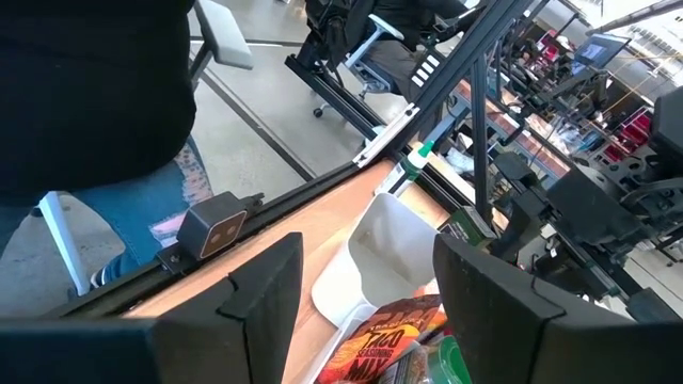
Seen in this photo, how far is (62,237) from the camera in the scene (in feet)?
2.883

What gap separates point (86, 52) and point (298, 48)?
3.035m

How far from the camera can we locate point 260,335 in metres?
0.067

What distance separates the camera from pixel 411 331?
26.1 centimetres

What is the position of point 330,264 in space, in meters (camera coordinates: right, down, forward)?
(-0.009, 0.070, 0.325)

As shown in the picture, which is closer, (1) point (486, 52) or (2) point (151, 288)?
(2) point (151, 288)

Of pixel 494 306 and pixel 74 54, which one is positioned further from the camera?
pixel 74 54

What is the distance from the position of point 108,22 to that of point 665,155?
55.9cm

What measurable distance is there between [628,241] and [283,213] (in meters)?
0.321

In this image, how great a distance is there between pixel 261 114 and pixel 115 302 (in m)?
1.980

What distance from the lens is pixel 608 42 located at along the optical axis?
2.524m

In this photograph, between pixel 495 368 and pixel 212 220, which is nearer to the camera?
pixel 495 368

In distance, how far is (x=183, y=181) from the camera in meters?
0.677

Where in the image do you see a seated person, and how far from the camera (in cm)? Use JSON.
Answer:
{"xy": [96, 96], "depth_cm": 45.5}

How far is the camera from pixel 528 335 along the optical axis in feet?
0.205

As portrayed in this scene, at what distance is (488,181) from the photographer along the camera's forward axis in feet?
1.947

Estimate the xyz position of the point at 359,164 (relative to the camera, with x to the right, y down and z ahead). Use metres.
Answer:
(0.032, -0.041, 0.577)

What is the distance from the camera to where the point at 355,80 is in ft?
8.808
